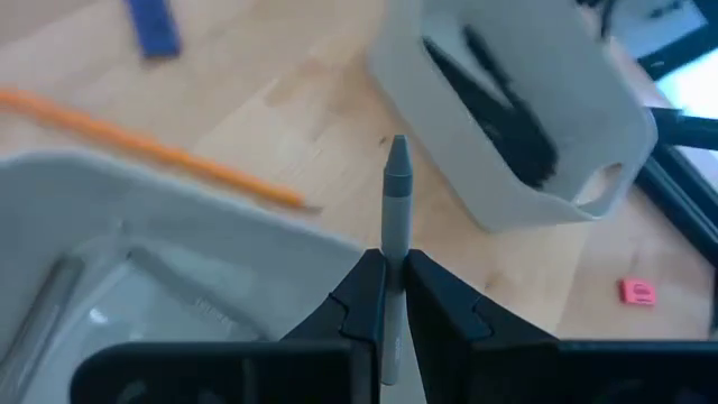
Is the short grey crayon at column 395, row 200 further back in the scene than pixel column 112, row 76? Answer in JSON. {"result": false}
Is pixel column 570, row 315 at less than 500 mm from the camera? Answer in JSON. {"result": true}
If you measured from the camera, would pixel column 300, row 150 or pixel column 177, row 214 be closer? Answer in JSON. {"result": "pixel column 177, row 214"}
Could you estimate how far pixel column 24, row 338 is from the camera? In mm, please. Answer in JSON. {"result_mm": 147}
